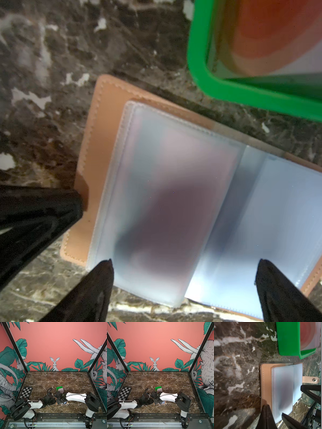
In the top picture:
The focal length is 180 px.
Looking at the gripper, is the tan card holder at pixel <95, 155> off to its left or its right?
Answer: left
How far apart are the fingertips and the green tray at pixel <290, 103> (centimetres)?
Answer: 8.6 centimetres
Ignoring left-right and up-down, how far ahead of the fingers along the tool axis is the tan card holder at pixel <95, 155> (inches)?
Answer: 1.1 inches
